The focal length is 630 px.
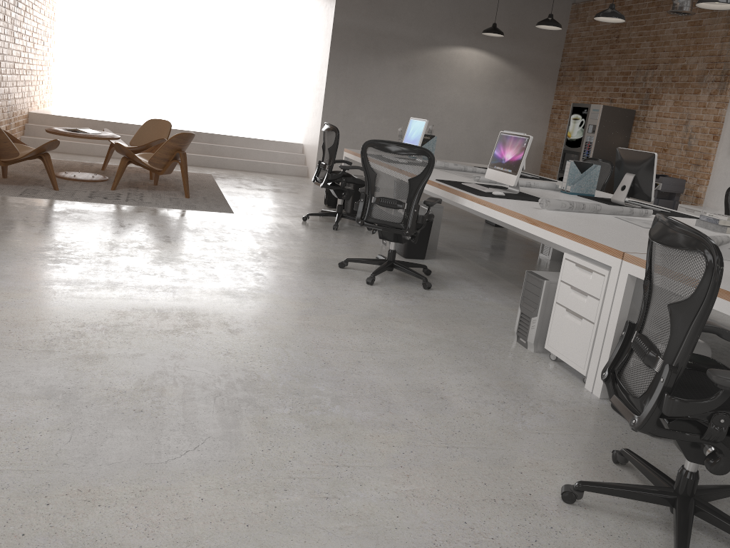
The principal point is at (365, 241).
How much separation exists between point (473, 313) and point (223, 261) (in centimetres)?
194

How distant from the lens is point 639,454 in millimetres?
2739

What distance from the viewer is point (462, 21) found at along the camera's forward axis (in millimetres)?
10601

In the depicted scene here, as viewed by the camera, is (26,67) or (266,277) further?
(26,67)

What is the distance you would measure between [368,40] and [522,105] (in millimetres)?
3081

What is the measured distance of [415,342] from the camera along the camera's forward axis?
3.71 meters

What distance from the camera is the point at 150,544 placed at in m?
1.81

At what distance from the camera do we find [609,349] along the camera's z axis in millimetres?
3223

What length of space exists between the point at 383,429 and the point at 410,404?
296mm

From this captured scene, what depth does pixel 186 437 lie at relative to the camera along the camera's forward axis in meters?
2.39

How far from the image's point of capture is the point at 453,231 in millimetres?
7584

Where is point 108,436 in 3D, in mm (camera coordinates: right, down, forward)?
(-941, 713, 2319)

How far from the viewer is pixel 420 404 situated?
2.92 metres

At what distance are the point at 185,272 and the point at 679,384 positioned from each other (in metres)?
3.23

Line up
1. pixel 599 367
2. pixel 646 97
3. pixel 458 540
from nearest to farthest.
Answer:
pixel 458 540 < pixel 599 367 < pixel 646 97

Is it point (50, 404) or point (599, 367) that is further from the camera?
point (599, 367)

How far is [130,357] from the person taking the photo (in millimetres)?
2986

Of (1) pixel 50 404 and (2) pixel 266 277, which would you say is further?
(2) pixel 266 277

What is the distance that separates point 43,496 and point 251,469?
66 cm

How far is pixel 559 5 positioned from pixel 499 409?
9.87 meters

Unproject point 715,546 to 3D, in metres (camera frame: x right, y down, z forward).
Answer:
(1.20, 1.05, 2.17)

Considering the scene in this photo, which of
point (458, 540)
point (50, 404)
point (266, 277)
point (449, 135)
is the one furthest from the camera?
point (449, 135)

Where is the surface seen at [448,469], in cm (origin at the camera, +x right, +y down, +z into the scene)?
(32, 87, 242)
